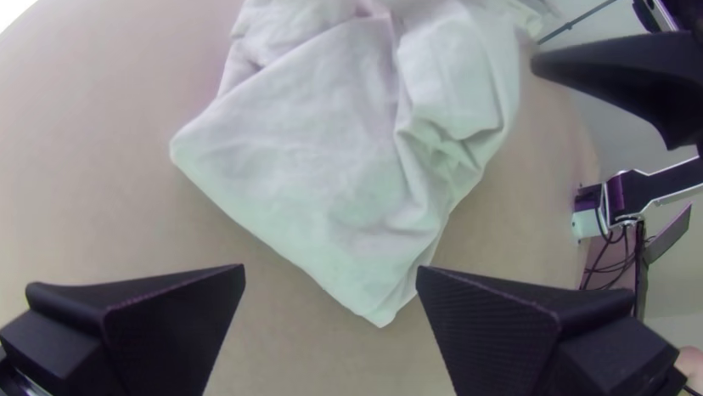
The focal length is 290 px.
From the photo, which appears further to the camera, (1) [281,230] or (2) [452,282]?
(1) [281,230]

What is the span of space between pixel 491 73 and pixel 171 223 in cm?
20.7

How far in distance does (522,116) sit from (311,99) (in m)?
0.33

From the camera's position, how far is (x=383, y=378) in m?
0.19

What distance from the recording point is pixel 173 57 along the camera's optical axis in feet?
0.54

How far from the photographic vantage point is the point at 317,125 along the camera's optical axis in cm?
15.5

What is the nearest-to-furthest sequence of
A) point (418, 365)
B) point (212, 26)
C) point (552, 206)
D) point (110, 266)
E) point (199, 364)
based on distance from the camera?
point (199, 364)
point (110, 266)
point (212, 26)
point (418, 365)
point (552, 206)

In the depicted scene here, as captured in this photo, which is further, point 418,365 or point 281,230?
point 418,365

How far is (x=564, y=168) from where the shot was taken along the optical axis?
38.9 centimetres

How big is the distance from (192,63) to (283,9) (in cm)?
7.5

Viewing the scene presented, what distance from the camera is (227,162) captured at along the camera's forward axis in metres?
0.14

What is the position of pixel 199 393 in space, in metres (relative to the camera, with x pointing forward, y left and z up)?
(0.065, 0.045, -0.060)

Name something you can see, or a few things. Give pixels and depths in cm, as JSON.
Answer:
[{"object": "cloth", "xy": [308, 143], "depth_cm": 15.2}]

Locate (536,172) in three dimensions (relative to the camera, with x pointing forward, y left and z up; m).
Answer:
(0.335, -0.248, 0.034)

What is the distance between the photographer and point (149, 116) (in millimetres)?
153

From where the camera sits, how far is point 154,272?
0.466 feet

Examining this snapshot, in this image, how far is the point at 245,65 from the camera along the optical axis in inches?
6.51

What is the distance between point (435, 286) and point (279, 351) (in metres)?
0.12
